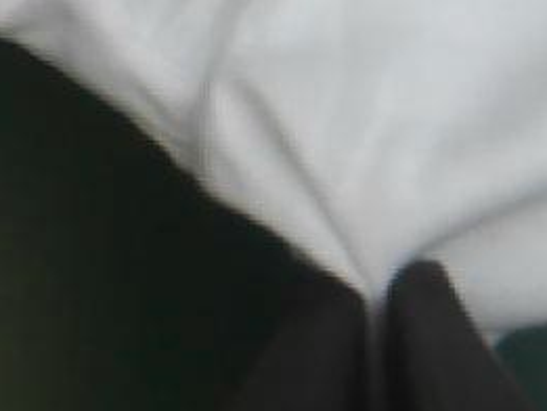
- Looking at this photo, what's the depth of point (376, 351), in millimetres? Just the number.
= 111
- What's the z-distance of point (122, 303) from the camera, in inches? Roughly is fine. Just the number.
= 8
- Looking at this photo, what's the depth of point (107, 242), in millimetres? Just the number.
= 201
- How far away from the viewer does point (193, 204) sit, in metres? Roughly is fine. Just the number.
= 0.20
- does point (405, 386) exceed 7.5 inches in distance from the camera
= No
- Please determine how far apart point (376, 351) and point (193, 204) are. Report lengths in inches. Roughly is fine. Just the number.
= 4
